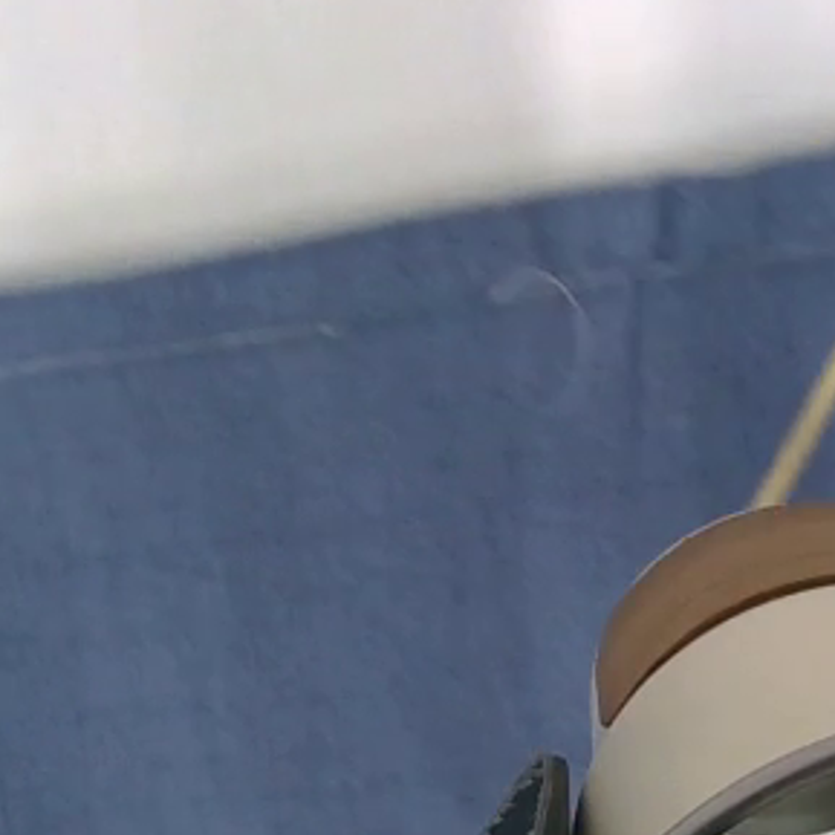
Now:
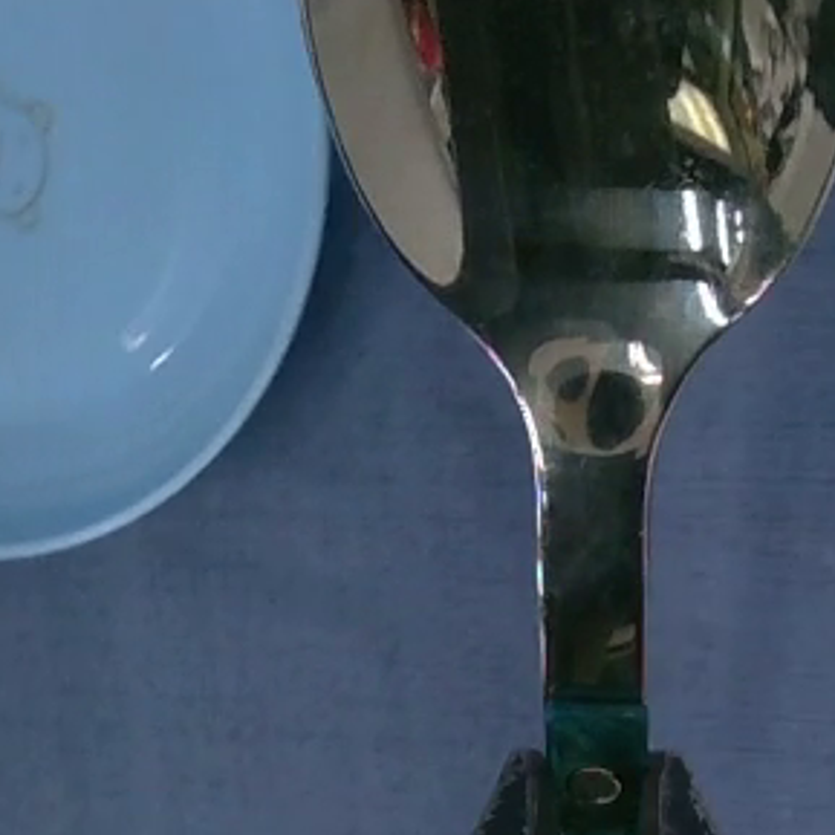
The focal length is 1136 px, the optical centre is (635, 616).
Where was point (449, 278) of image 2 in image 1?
moved
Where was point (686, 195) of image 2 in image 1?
out of view
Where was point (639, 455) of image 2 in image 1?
moved
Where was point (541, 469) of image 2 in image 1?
moved
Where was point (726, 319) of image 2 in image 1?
moved
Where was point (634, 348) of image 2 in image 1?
moved
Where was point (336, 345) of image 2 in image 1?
out of view
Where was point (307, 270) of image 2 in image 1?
out of view
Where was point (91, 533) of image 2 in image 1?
out of view
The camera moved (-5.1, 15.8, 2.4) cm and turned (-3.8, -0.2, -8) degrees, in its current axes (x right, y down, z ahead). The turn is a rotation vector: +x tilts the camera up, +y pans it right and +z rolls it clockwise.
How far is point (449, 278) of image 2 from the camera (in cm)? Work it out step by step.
Match in image 1: it moved, so can't triangulate
Estimated depth ≈ 11.8 cm
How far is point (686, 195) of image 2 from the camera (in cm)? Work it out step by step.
Match in image 1: out of view, so can't triangulate
Estimated depth ≈ 11.5 cm
